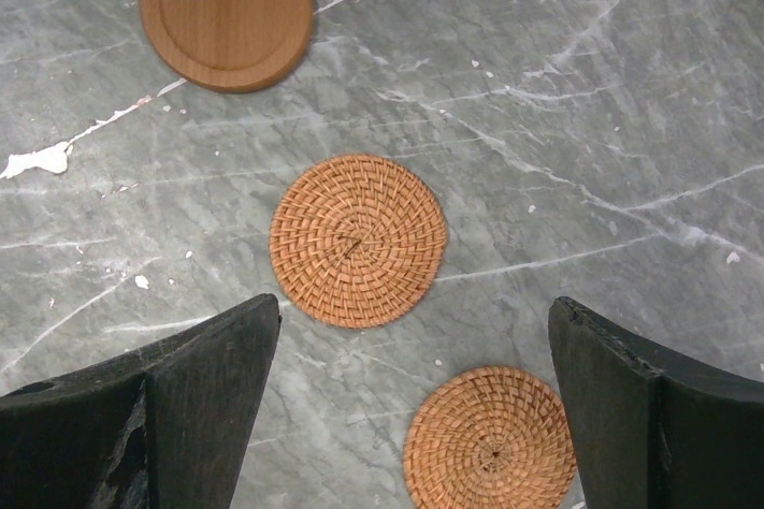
Identify whether the woven coaster @ (357,227) is left or right of the gripper in the image. Answer: left
Forward distance along the approach axis, fingertips to the smooth wooden coaster @ (230,39) in centimetres? Digits only. Answer: 16.9
In order to align with the smooth wooden coaster @ (230,39), should the arm translate left or right? Answer: left
Would the woven coaster @ (357,227) remain out ahead of the end effector after it moves 4 cm forward? Answer: Yes
